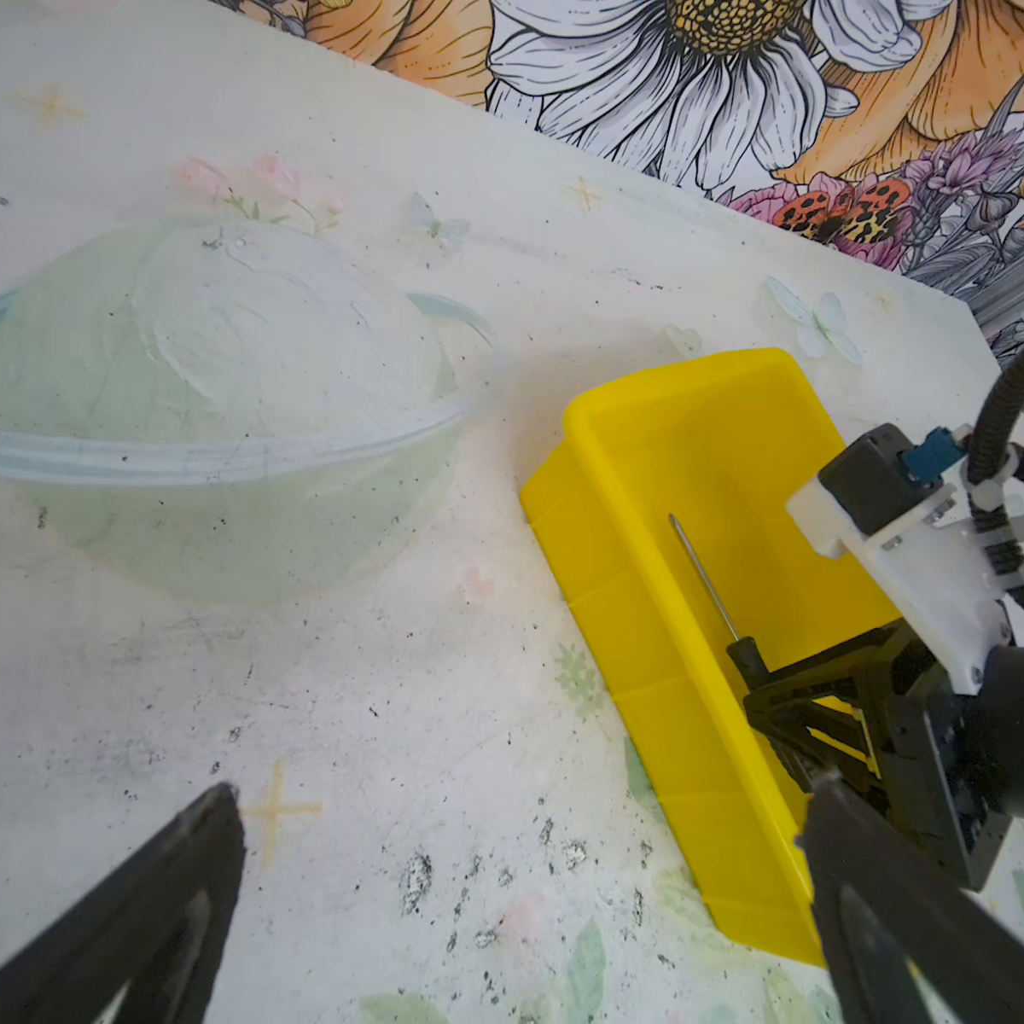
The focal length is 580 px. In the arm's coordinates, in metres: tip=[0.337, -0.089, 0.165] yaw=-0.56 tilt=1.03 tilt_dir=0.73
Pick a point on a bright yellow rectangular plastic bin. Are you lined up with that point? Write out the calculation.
Bright yellow rectangular plastic bin: at (623, 568)
Spot straight below the gripper: (353, 834)
Gap right in the picture: about 0.093 m
Gap up in the picture: about 0.093 m
Picture right, in the arm's axes = (cos(yaw), sin(yaw)) = (cos(-0.56), sin(-0.56)) = (0.847, -0.531)
Picture up, in the arm's axes = (-sin(yaw), cos(yaw)) = (0.531, 0.847)
Move = gap right * picture right + gap up * picture up = 0.093 * (0.847, -0.531) + 0.093 * (0.531, 0.847) = (0.128, 0.029) m
New position = tip + move = (0.337, -0.089) + (0.128, 0.029) = (0.465, -0.060) m
Length of the move = sqrt(0.128^2 + 0.029^2) = 0.131 m
Lined up (within 0.02 m)? 0.131 >= 0.02, so no
